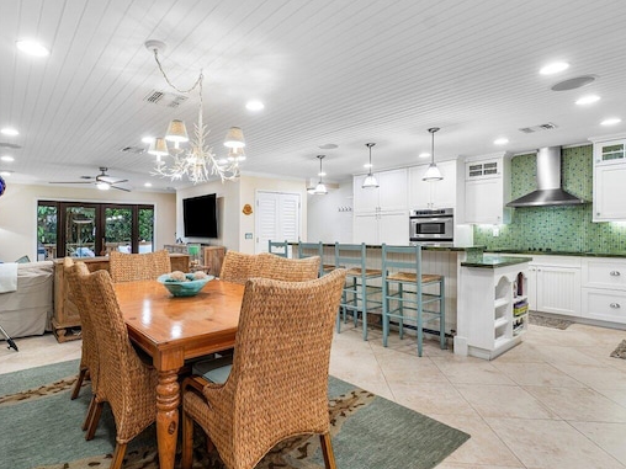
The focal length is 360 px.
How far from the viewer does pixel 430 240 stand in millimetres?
6058

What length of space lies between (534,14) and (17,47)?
10.2 ft

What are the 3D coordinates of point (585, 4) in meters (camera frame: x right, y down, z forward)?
(1.42, -1.21, 2.07)

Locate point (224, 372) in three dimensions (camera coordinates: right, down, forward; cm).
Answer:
(-43, 67, 171)

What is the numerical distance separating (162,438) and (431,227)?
17.5 feet

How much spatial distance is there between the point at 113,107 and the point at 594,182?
227 inches

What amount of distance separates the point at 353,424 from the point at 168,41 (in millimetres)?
2599

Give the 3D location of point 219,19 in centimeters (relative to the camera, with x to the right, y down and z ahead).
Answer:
(-53, -121, 202)

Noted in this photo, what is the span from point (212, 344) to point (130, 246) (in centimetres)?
906

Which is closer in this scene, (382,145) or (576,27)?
(576,27)

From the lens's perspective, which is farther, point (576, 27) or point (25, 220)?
point (25, 220)

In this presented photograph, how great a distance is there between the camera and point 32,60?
7.80ft

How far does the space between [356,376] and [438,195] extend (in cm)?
386

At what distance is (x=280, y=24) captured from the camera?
2104 mm

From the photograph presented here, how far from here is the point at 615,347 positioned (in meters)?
3.92

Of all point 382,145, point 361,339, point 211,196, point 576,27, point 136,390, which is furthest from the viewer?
point 211,196

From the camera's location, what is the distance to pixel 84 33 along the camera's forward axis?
209 cm

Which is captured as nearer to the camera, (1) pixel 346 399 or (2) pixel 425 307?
(1) pixel 346 399

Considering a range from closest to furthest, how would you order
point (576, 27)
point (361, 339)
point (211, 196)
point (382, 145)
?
point (576, 27)
point (361, 339)
point (382, 145)
point (211, 196)

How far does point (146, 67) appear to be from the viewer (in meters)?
2.53

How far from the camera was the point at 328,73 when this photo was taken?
278 cm

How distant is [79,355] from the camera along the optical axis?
3226mm

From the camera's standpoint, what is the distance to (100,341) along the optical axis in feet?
5.63
